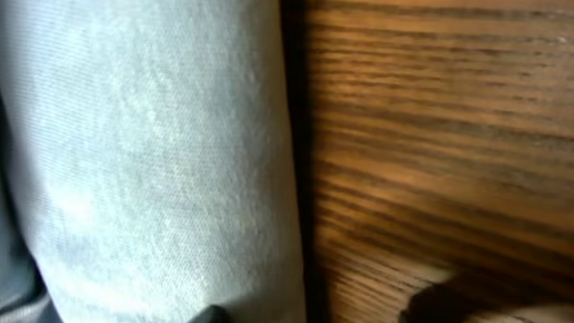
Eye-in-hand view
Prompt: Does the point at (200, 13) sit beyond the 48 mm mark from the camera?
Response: Yes

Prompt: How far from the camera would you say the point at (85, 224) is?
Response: Looks like 102 mm.

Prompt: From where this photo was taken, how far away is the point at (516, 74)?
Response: 66 mm, roughly.

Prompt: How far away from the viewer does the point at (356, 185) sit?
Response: Approximately 93 mm.

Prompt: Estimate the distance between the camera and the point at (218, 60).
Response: 77 mm or so.

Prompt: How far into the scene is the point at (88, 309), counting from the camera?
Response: The depth is 114 mm.

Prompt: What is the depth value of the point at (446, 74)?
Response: It's about 73 mm away.

